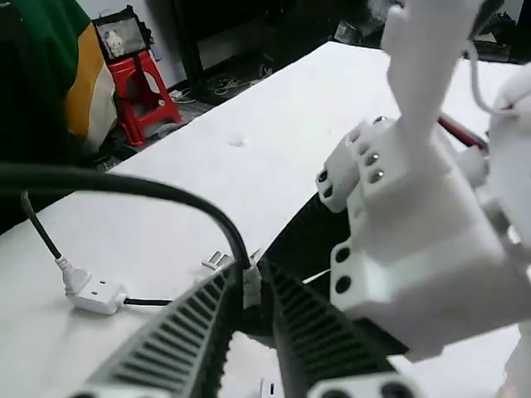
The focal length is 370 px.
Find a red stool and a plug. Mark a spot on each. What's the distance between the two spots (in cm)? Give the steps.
Red stool: pixel (124, 70), depth ≈ 169.4 cm
Plug: pixel (102, 296), depth ≈ 33.6 cm
Gap across the image ≈ 83.0 cm
Depth gap = 169.4 - 33.6 = 135.8 cm
Straight-line distance = √(gap across the image² + depth gap²) = √(83.0² + 135.8²) = 159.2 cm
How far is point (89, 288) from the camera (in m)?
0.34
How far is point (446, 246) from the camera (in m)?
0.10
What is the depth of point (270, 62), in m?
2.12
